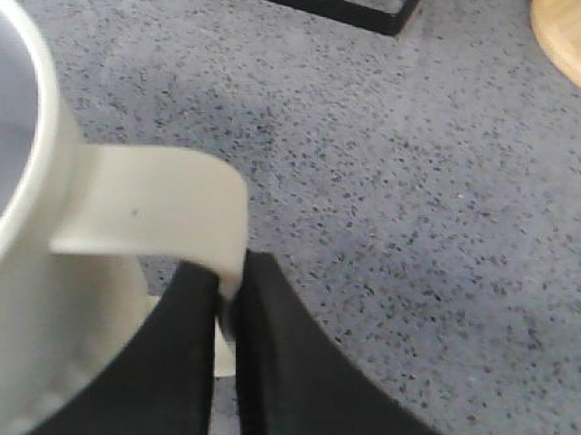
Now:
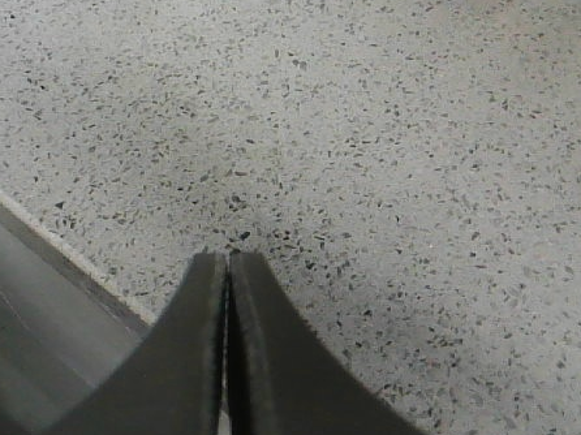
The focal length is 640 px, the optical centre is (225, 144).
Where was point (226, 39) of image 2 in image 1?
out of view
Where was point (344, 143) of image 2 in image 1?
out of view
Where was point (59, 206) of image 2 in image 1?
out of view
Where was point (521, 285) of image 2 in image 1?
out of view
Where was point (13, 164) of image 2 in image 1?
out of view
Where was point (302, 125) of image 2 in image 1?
out of view
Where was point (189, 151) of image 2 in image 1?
out of view
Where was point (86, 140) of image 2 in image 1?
out of view
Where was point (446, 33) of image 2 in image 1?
out of view
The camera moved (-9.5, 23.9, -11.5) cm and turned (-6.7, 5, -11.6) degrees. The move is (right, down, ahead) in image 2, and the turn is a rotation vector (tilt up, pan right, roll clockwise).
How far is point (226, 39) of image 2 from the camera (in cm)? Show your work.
Match in image 1: out of view, so can't triangulate
Depth ≈ 26.8 cm
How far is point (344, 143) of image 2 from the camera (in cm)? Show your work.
Match in image 1: out of view, so can't triangulate
Depth ≈ 24.4 cm
